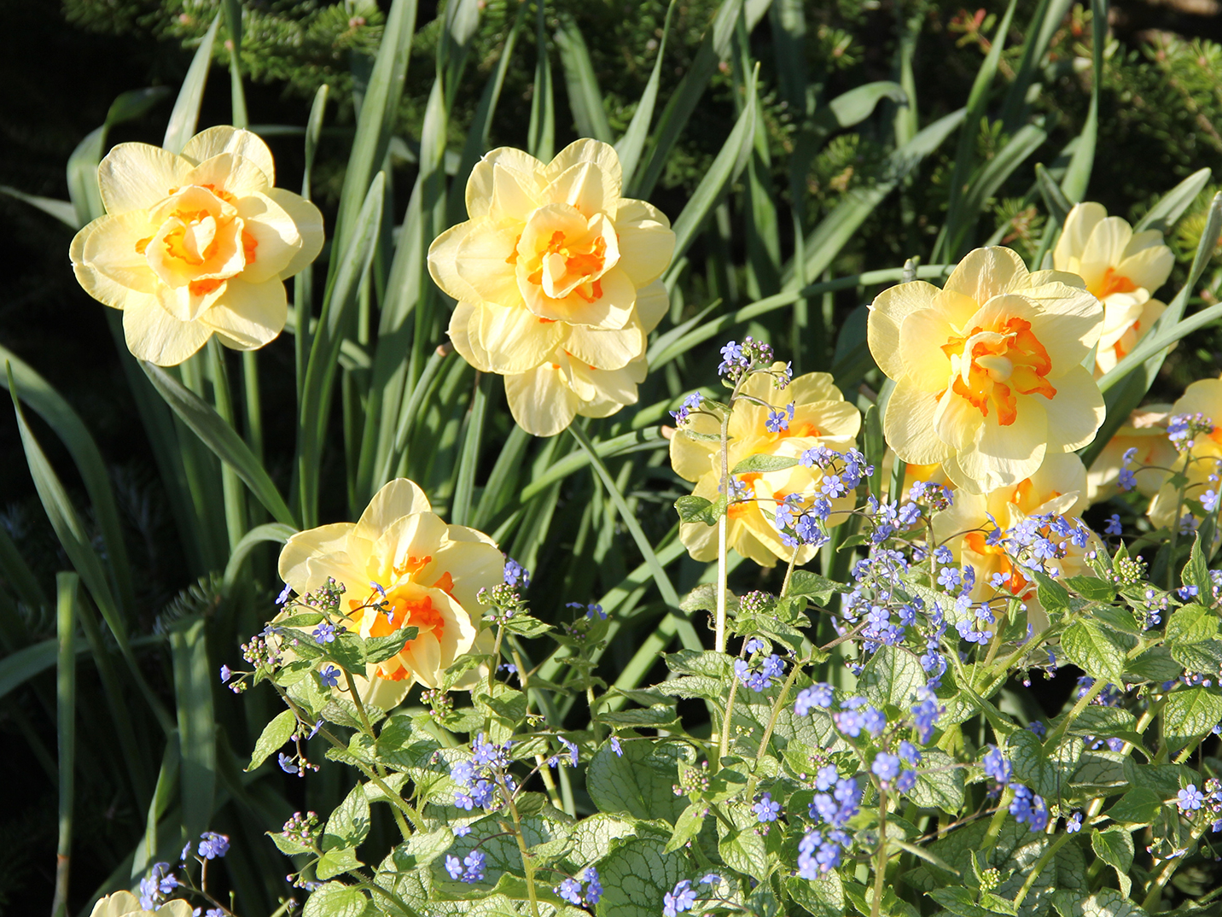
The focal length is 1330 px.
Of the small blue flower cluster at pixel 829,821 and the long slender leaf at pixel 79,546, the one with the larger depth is the long slender leaf.
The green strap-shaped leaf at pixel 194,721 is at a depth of 47.1 centimetres.
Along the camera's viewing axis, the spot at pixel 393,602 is 40.8 centimetres out.
